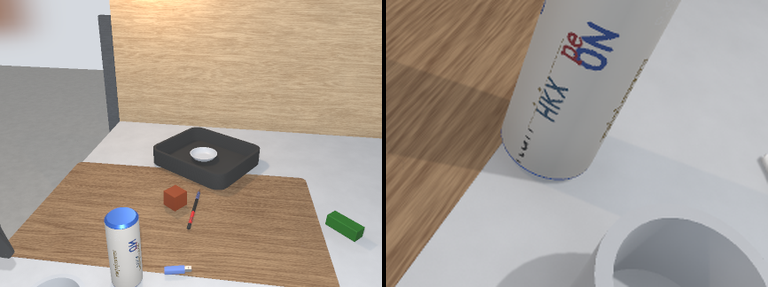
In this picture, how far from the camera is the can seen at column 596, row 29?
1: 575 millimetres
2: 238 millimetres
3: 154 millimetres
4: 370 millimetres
2
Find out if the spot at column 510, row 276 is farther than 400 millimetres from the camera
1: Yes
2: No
2
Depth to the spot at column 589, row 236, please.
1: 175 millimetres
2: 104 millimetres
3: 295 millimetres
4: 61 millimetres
3
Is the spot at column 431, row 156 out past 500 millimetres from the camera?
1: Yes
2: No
2
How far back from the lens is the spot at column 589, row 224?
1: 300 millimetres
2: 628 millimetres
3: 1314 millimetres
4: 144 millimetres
1
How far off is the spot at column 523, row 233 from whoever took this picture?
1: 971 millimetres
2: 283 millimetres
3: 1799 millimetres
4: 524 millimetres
2
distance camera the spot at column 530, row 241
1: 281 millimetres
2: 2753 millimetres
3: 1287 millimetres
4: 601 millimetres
1
